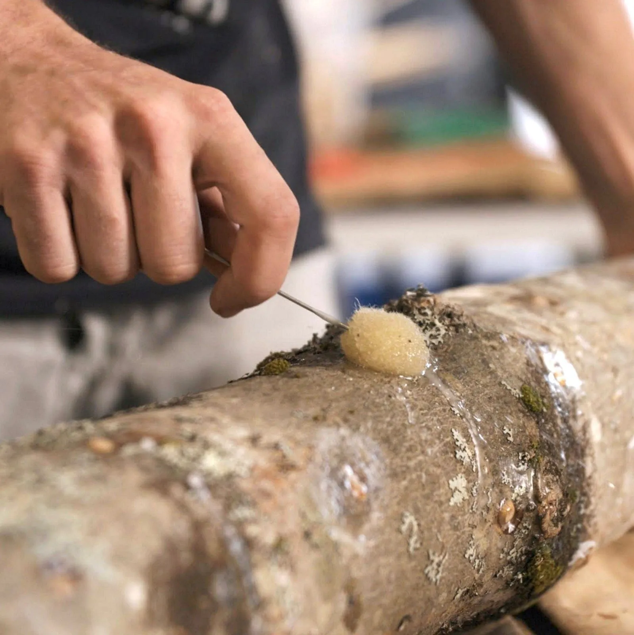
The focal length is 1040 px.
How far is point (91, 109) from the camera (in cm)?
35.9
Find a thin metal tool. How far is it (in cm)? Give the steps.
Pixel: (289, 297)
Endpoints: (205, 251), (347, 330)
Size in the image = sqrt((347 - 205)**2 + (330 - 251)**2) = 162 px
True size ~ 6.2 cm
Distance from the camera = focal length * true size / size in the image = 1040 * 6.2 / 162 = 39.8 cm
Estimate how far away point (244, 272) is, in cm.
37.5
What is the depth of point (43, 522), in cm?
31.9
